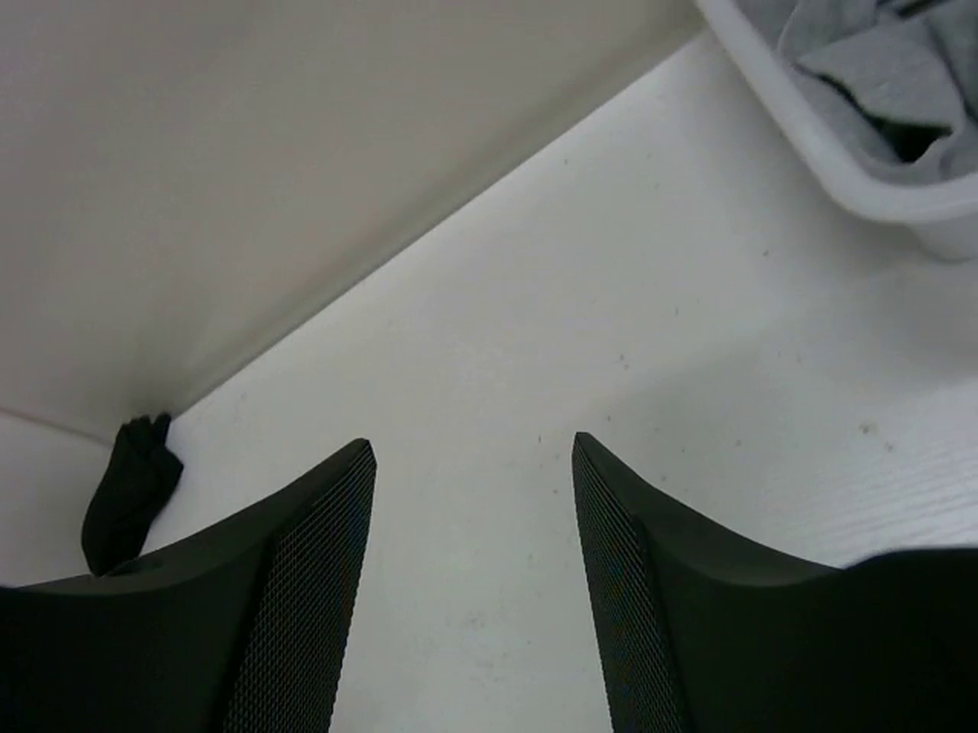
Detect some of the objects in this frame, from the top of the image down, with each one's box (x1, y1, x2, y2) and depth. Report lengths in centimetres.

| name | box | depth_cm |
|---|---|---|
| white plastic bin | [697, 0, 978, 260] | 21.2 |
| gray cloth | [738, 0, 978, 185] | 26.8 |
| black cloth | [81, 414, 183, 576] | 73.7 |

